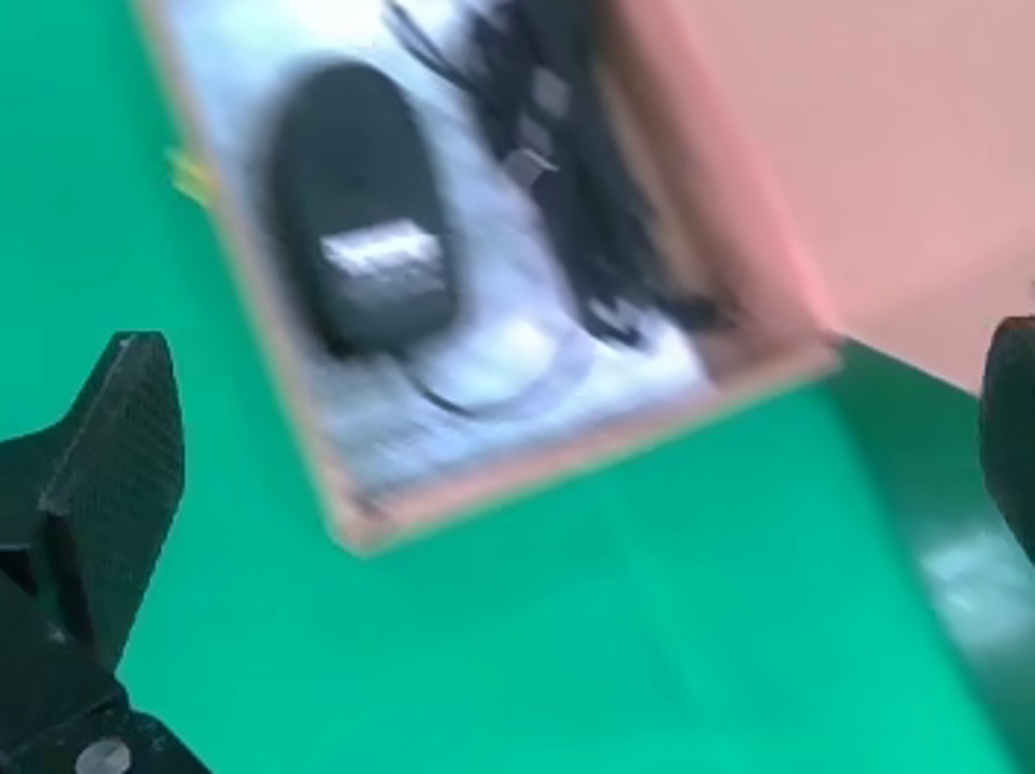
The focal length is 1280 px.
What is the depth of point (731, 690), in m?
0.453
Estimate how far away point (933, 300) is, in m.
0.455
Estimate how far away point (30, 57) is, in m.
0.451
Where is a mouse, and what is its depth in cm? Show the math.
Pixel: (362, 206)
Edge pixels: (311, 71), (401, 356)
Apparent size = sqrt((401 - 311)^2 + (356 - 71)^2) = 299 px
Real size ≈ 10.6 cm
Distance = focal length * real size / apparent size = 1280 * 10.6 / 299 = 45.4 cm
